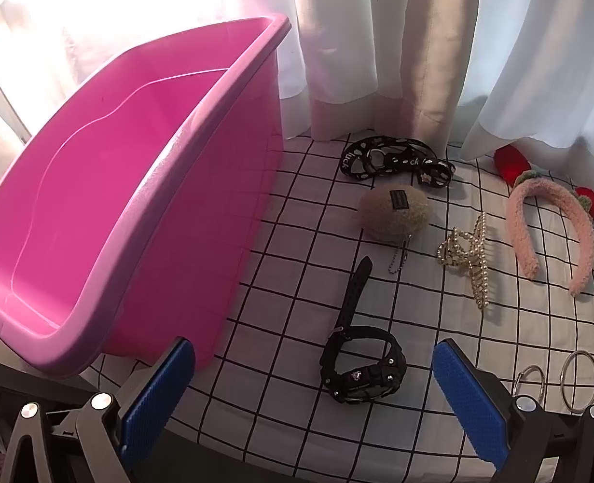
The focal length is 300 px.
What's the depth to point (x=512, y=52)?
Approximately 19.1 cm.
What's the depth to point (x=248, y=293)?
Approximately 28.4 cm.
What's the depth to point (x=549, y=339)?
Approximately 21.1 cm.
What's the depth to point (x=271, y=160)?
Approximately 32.6 cm.
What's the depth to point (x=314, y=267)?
Approximately 29.0 cm.
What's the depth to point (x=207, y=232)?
Approximately 20.3 cm.
